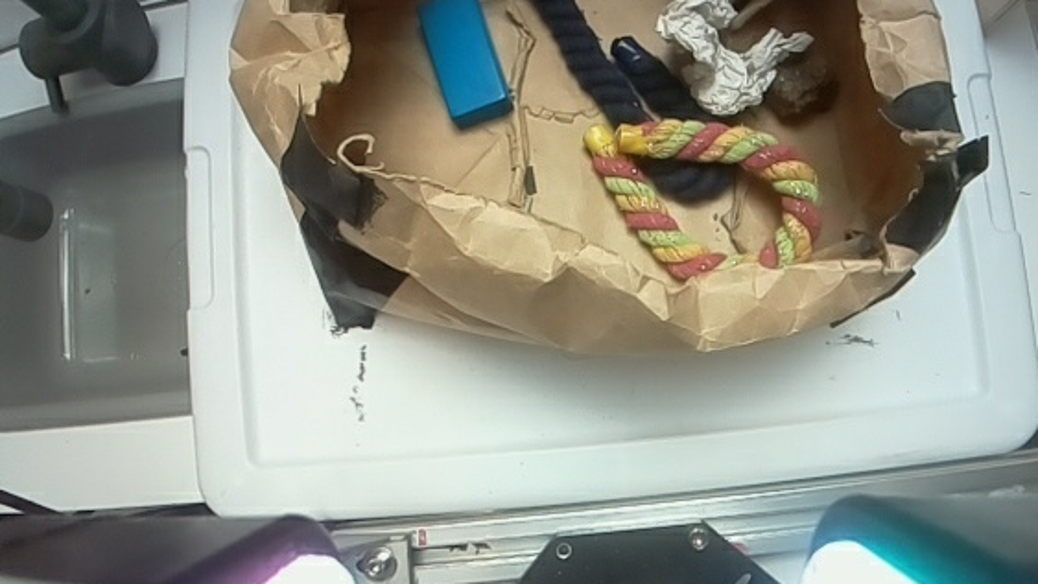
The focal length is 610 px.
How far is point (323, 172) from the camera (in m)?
0.195
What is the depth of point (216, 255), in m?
0.315
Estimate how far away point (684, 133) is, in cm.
27.4
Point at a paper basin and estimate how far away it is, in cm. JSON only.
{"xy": [537, 266], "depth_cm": 19.5}
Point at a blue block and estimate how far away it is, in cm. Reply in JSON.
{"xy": [465, 54], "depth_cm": 29.3}
